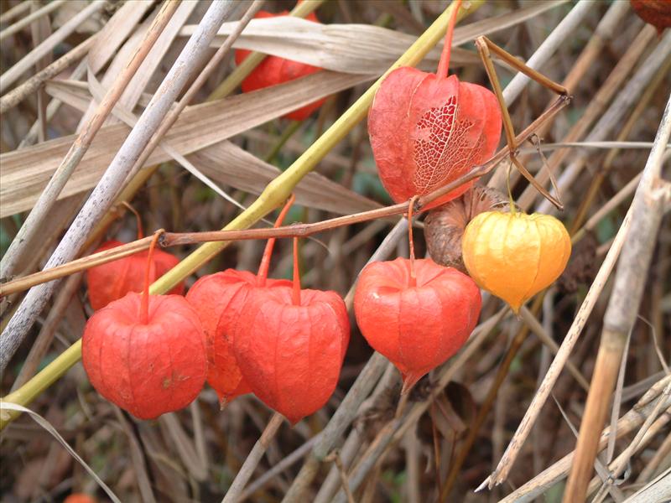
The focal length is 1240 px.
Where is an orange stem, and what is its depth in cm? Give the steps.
Location: (147, 280)
Opposite edges: (143, 324), (157, 230)
Apparent size = sqrt((157 - 143)^2 + (324 - 230)^2) = 95 px
Real size: about 3.5 cm
Distance = focal length * real size / apparent size = 1240 * 3.5 / 95 = 45.7 cm
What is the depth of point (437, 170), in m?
0.489
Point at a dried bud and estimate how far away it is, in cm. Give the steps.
Location: (456, 222)
Opposite edges: (430, 254), (489, 188)
Apparent size = sqrt((489 - 430)^2 + (254 - 188)^2) = 89 px
Real size: about 3.7 cm
Distance = focal length * real size / apparent size = 1240 * 3.7 / 89 = 51.6 cm
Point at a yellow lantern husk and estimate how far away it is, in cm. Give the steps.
Location: (515, 253)
Opposite edges: (462, 253), (570, 253)
Apparent size = 570 - 462 = 108 px
Real size: about 4.0 cm
Distance = focal length * real size / apparent size = 1240 * 4.0 / 108 = 45.9 cm
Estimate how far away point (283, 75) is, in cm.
64.4
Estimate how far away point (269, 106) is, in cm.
62.0
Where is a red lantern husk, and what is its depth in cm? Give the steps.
Location: (225, 313)
Opposite edges: (221, 406), (292, 194)
Apparent size = sqrt((292 - 221)^2 + (406 - 194)^2) = 224 px
Real size: about 8.7 cm
Distance = focal length * real size / apparent size = 1240 * 8.7 / 224 = 48.2 cm
